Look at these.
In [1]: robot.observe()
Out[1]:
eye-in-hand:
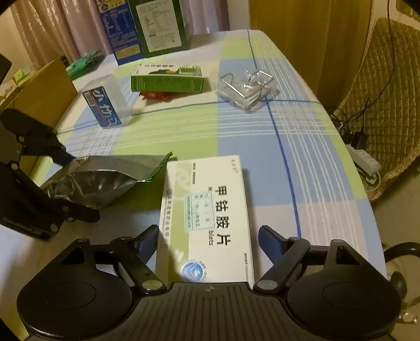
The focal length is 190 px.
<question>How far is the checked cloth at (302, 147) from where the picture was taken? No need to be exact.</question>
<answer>about 8 inches</answer>
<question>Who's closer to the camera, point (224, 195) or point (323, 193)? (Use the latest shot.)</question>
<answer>point (224, 195)</answer>
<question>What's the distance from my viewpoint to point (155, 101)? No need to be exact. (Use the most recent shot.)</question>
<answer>about 12 inches</answer>
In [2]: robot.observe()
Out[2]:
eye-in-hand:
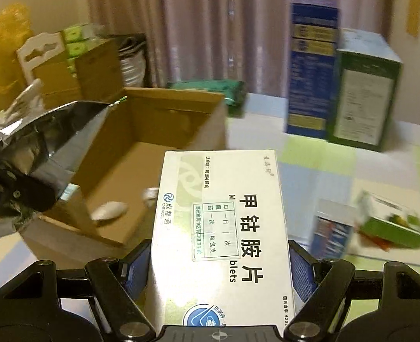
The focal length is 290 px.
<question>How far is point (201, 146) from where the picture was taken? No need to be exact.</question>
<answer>about 16 inches</answer>
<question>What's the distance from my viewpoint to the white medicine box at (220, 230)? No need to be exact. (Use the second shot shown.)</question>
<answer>about 5 inches</answer>
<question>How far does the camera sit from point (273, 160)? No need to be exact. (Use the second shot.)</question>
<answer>about 6 inches</answer>
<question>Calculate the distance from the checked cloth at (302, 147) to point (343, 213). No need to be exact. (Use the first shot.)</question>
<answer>about 4 inches</answer>
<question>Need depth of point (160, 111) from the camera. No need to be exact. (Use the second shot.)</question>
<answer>about 21 inches</answer>
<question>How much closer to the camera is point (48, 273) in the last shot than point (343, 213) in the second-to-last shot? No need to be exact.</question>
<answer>3 inches</answer>
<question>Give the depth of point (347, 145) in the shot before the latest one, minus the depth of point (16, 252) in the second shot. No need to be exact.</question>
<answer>6 inches</answer>
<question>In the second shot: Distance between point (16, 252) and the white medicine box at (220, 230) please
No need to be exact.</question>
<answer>about 16 inches</answer>
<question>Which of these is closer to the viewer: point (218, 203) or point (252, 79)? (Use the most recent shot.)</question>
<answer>point (218, 203)</answer>
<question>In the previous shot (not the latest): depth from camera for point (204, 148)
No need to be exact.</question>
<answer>about 9 inches</answer>
